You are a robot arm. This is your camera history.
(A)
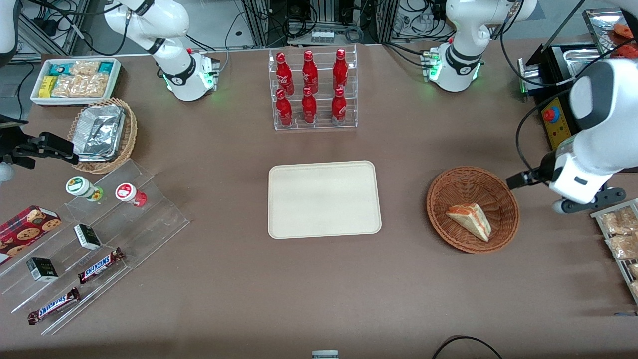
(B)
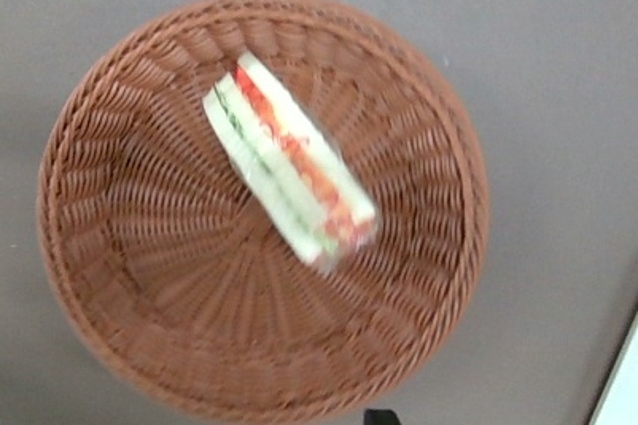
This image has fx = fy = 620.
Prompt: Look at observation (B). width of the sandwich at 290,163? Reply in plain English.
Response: Edge to edge, the sandwich at 290,163 spans 5.0 cm.

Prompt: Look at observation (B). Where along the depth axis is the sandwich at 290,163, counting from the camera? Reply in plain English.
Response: The distance between the lens and the sandwich at 290,163 is 34.6 cm.

